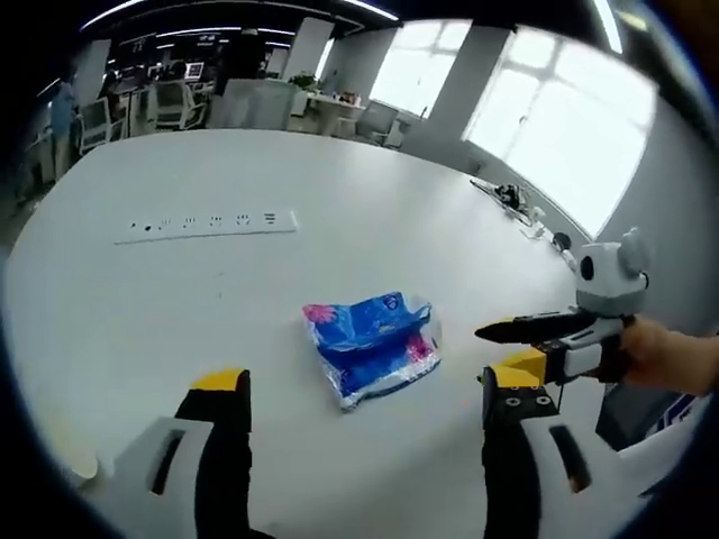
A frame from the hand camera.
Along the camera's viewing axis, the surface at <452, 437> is 7 inches out.
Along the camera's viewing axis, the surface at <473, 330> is 12 inches out.
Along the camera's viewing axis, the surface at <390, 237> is 16 inches out.
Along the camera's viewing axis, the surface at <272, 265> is 11 inches out.
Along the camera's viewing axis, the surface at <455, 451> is 7 inches out.
